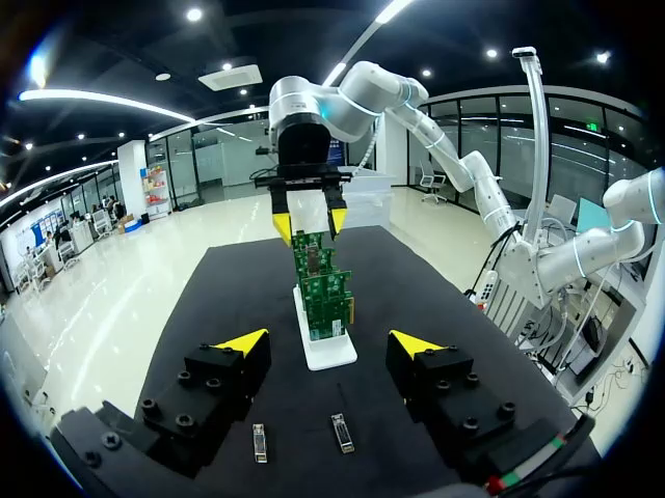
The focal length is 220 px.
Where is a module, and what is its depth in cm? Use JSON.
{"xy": [328, 303], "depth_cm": 29.5}
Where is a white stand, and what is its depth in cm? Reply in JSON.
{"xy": [336, 352], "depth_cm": 33.0}
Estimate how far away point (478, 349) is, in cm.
30.3
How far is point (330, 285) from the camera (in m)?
0.284
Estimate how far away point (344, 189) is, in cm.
247.3
